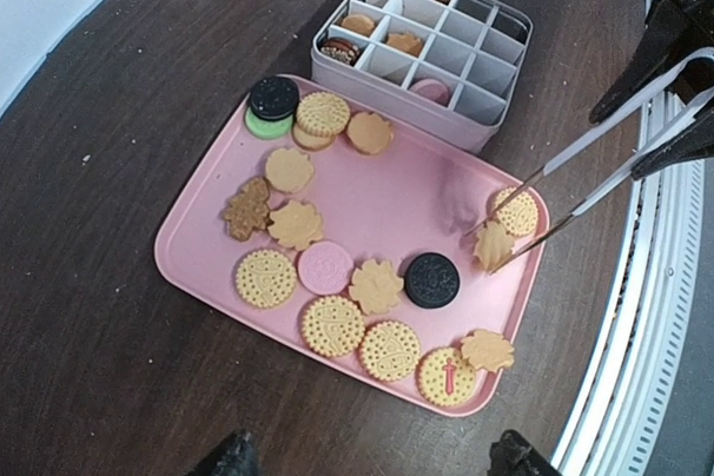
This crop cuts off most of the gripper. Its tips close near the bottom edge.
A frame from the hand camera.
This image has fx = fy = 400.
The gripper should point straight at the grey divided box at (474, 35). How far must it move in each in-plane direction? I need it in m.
Right 0.102 metres, up 0.137 metres
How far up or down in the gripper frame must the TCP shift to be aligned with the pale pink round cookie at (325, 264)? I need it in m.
Down 0.055 metres
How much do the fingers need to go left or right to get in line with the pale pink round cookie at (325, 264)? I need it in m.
Left 0.039 metres
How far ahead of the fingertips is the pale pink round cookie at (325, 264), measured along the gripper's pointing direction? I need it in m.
0.218 metres
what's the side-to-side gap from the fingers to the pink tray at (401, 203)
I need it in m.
Right 0.022 metres
